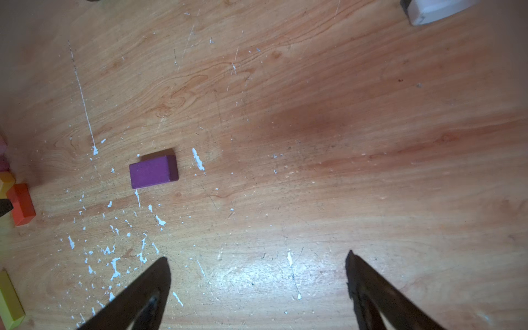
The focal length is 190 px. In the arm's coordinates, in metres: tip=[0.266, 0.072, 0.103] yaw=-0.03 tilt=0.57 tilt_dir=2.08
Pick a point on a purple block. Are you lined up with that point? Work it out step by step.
Purple block: at (153, 172)
Spot straight below the gripper: (288, 218)
Gap right in the image ≈ -0.156 m
Gap up in the image ≈ 0.040 m
Image right, in the arm's axes = (cos(yaw), sin(yaw)) = (cos(-0.03), sin(-0.03)) = (1.000, -0.030)
Image up, in the arm's axes = (-sin(yaw), cos(yaw)) = (0.030, 1.000)
Move = gap right × image right + gap up × image up = -0.156 × (1.000, -0.030) + 0.040 × (0.030, 1.000) = (-0.155, 0.045) m
New position = tip + move = (0.266, 0.072) + (-0.155, 0.045) = (0.111, 0.117) m
Length of the move = √((-0.155)² + 0.045²) = 0.161 m
Lined up (within 0.02 m)? 0.161 ≥ 0.02, so no
